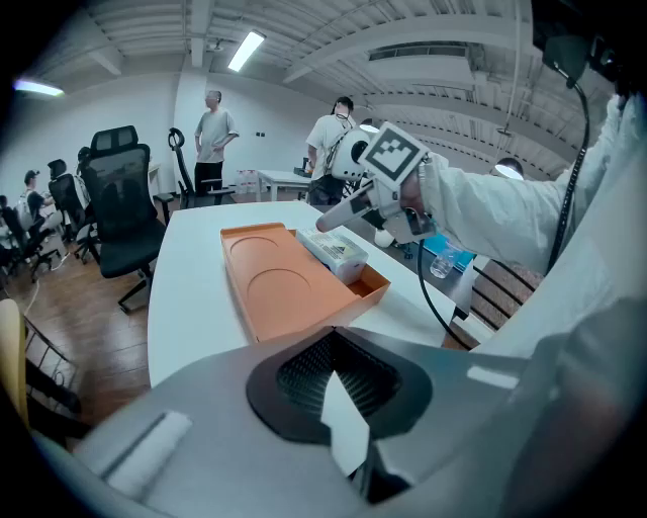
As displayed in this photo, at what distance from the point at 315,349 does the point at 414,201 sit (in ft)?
0.735

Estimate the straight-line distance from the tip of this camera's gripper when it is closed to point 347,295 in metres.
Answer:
0.105

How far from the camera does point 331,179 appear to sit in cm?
122.5

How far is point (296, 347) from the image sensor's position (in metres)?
0.077

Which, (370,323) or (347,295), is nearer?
(347,295)

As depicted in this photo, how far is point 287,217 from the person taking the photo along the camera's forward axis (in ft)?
1.869

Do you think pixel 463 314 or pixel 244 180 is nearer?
pixel 463 314

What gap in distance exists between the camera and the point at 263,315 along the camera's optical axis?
0.159 m

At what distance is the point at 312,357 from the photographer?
0.264ft

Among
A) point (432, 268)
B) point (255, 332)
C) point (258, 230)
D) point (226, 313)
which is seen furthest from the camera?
point (432, 268)

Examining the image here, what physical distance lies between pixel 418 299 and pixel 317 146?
4.380 feet

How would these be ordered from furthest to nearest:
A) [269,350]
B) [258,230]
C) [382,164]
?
[258,230] > [382,164] > [269,350]

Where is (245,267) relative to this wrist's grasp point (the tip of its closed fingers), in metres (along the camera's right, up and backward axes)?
(-0.127, 0.039, -0.101)

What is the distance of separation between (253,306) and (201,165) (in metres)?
2.632

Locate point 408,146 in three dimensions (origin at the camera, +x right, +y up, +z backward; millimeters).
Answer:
(106, 141, -153)

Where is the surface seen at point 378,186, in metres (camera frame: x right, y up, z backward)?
(0.073, 0.098, -0.192)

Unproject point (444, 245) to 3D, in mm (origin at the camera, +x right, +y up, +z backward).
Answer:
(492, 52, -537)

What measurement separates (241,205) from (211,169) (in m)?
2.048

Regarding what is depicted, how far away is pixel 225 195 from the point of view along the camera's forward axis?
1485 millimetres

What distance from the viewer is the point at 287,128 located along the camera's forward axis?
9.830 feet

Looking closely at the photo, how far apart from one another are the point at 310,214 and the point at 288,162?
373.0 centimetres

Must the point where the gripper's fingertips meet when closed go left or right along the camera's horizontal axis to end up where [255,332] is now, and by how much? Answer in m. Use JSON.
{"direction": "left", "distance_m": 0.080}

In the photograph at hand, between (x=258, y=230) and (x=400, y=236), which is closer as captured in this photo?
(x=400, y=236)

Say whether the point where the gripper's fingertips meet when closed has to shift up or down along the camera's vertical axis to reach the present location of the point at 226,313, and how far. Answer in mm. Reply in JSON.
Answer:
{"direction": "down", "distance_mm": 37}

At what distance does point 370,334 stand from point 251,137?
13.577 ft

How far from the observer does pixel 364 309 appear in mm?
259

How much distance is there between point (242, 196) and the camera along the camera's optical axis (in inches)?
116.06
